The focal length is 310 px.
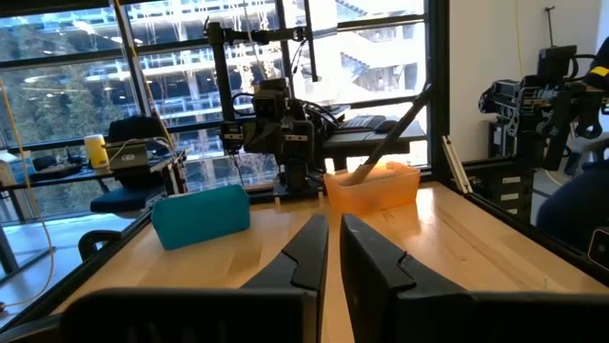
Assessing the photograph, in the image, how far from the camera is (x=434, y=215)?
1.958 feet

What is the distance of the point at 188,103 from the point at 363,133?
2.48 meters

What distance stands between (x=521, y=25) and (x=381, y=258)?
355.8cm

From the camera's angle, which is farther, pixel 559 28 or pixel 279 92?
pixel 559 28

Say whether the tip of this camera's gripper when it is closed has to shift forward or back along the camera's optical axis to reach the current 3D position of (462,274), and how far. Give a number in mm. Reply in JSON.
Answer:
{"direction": "forward", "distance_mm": 302}

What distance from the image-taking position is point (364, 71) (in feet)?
10.73

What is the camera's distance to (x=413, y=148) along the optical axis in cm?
101.7

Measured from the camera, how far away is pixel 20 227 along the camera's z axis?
10.526 ft

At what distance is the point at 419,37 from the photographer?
3.21 metres

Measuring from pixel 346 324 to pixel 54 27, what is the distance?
383.2cm

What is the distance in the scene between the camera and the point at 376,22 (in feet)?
10.38

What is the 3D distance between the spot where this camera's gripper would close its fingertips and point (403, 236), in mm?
459

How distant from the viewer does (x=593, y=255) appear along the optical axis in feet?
1.29

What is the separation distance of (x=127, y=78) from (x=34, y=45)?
851 mm

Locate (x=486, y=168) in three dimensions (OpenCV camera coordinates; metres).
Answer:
(0.451, -0.016, 0.770)

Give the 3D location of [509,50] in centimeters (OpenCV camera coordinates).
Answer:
(185.2, -114.0, 279.3)

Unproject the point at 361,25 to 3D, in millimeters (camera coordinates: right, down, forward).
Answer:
(555, -1542, 3170)

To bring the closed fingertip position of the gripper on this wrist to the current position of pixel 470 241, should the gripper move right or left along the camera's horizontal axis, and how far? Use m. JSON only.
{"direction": "right", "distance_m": 0.252}

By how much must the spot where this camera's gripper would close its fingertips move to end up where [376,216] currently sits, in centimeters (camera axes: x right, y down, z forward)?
(12.9, 6.6, 51.5)

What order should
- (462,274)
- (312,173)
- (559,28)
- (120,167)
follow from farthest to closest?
(559,28), (120,167), (312,173), (462,274)

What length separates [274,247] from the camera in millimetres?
555

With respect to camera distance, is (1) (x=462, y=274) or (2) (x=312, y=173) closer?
(1) (x=462, y=274)

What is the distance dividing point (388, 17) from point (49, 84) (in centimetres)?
342.3

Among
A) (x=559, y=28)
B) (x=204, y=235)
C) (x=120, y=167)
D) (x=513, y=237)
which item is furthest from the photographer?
(x=559, y=28)

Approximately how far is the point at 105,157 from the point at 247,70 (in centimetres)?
139.8

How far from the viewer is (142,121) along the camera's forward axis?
248.5 centimetres

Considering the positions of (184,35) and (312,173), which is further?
(184,35)
